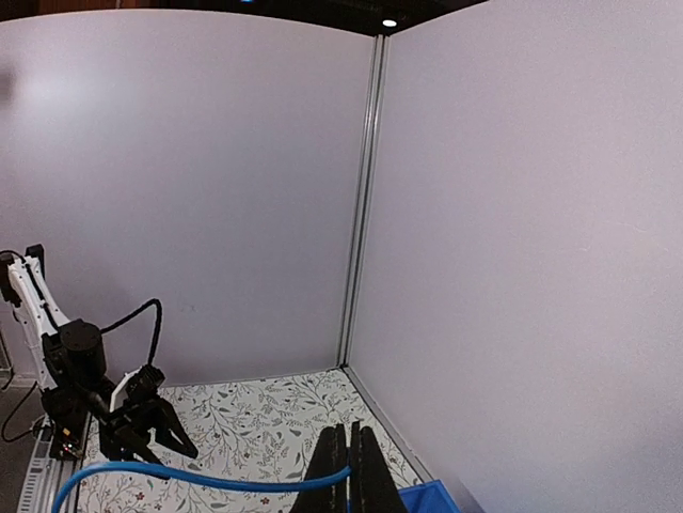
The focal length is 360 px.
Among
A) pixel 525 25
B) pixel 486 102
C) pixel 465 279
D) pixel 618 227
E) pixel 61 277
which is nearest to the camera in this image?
pixel 618 227

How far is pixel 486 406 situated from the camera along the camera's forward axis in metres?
0.558

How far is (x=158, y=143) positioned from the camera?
723 millimetres

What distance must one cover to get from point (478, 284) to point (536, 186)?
197mm

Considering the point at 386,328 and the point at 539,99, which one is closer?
the point at 539,99

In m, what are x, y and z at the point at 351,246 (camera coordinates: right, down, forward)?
(0.023, -0.022, 0.993)

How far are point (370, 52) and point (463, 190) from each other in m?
0.477

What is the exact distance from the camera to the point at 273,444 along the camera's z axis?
0.732 m

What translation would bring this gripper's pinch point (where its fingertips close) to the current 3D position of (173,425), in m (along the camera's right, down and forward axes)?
(-0.216, 0.164, 0.299)

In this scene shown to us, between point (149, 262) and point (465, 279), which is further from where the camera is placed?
point (149, 262)

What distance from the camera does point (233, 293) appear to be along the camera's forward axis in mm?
910

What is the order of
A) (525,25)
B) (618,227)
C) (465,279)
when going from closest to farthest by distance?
(618,227) < (525,25) < (465,279)

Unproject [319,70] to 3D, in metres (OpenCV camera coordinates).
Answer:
(-0.057, -0.444, 0.802)

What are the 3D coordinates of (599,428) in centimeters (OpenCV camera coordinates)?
(33.4, 22.6, 35.6)

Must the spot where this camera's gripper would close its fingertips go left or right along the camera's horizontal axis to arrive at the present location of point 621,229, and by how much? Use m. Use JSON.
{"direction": "right", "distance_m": 0.331}

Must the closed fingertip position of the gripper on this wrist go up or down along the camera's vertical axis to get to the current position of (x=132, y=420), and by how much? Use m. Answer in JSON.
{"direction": "down", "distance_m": 0.147}

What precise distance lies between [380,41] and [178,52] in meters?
0.491

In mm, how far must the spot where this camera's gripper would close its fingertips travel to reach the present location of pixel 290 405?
855

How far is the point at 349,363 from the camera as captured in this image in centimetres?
107.9

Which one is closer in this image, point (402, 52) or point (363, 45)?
point (402, 52)

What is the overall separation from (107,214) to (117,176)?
0.303 feet

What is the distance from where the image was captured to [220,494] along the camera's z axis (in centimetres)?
57.4

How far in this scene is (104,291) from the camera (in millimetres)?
774

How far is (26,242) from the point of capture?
25.76 inches

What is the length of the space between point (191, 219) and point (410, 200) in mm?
506

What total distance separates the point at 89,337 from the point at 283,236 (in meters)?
0.585

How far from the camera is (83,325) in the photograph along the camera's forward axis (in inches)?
15.23
